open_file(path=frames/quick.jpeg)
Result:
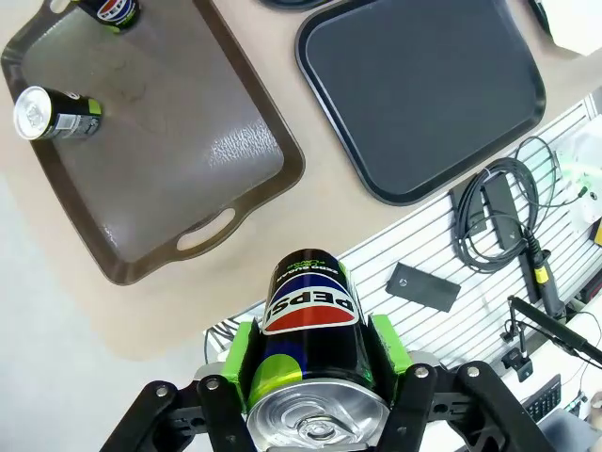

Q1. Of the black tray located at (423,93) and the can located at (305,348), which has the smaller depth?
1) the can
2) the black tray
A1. 1)

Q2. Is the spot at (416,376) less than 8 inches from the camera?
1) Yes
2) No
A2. 1)

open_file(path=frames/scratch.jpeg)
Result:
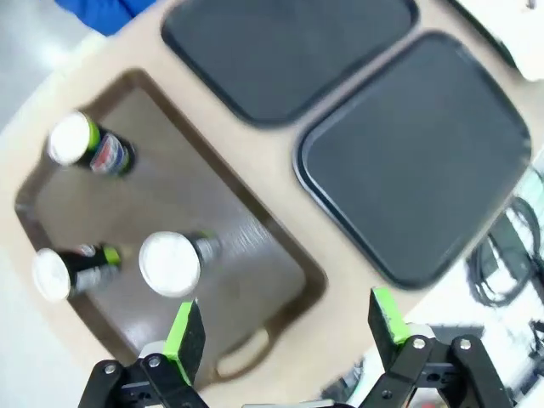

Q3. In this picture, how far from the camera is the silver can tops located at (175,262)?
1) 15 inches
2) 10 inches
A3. 2)

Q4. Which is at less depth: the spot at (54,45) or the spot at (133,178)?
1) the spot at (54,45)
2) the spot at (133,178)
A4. 2)

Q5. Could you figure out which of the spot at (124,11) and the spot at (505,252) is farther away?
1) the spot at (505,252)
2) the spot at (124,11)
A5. 1)

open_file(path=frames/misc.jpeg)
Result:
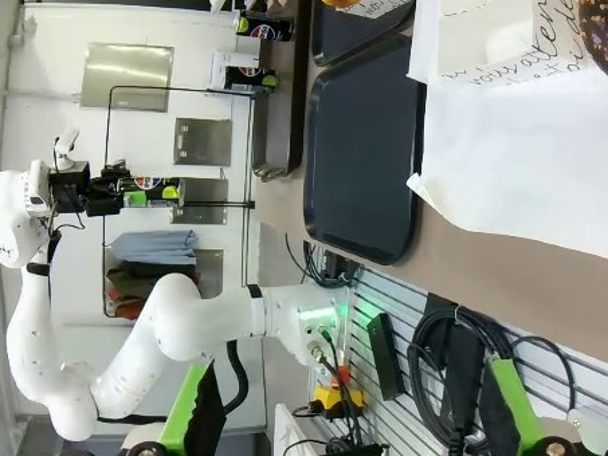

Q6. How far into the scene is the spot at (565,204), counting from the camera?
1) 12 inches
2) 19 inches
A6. 1)

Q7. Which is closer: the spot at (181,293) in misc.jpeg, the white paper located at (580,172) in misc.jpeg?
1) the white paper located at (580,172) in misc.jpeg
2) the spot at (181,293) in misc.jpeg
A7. 1)

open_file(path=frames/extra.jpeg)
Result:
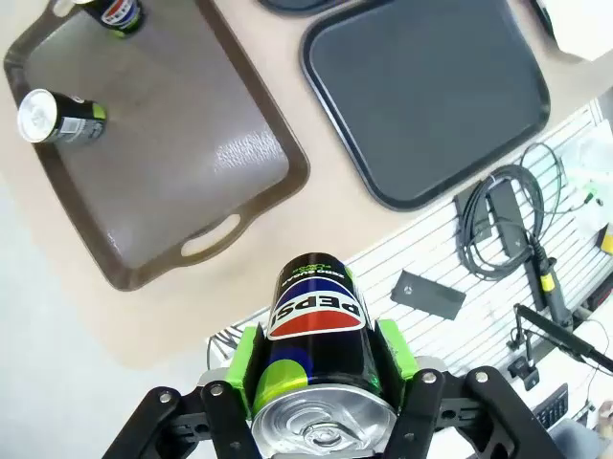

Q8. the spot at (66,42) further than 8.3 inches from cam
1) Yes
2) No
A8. 1)

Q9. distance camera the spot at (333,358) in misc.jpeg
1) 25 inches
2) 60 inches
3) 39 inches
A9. 3)

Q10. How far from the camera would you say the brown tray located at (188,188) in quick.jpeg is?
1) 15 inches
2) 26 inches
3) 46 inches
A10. 1)

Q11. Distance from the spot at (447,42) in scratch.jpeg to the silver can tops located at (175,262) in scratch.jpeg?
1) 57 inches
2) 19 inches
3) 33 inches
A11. 2)

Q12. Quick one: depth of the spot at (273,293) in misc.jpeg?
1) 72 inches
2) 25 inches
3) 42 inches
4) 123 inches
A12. 3)

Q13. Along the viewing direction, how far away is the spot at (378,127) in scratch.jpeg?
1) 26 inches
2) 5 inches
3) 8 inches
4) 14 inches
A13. 4)

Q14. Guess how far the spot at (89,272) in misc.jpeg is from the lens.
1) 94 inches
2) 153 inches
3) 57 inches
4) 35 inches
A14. 2)

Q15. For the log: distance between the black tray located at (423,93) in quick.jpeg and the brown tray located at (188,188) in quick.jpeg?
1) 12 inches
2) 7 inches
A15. 1)

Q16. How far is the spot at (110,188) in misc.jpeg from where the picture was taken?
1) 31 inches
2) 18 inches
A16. 1)

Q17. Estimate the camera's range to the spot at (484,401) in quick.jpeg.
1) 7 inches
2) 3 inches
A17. 2)

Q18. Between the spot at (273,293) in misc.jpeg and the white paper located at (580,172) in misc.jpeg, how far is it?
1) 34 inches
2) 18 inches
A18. 1)

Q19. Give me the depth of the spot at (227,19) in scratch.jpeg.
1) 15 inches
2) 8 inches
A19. 1)

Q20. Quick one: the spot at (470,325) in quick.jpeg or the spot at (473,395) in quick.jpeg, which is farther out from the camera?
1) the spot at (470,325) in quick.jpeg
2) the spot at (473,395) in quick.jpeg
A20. 1)

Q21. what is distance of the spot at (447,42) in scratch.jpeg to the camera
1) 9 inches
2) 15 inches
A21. 2)

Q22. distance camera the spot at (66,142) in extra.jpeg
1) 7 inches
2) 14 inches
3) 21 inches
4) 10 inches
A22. 2)

